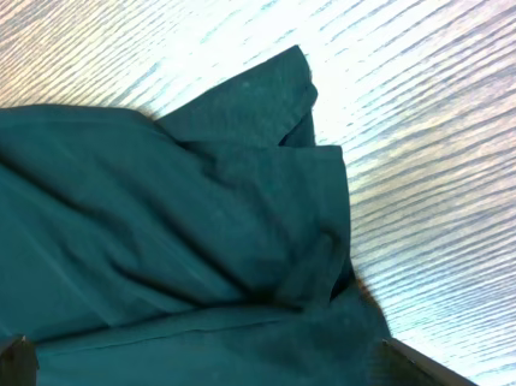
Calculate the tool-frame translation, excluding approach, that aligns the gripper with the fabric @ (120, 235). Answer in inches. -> left by 2.5 in; down by 2.8 in
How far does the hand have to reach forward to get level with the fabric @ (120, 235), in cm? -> around 19.9 cm
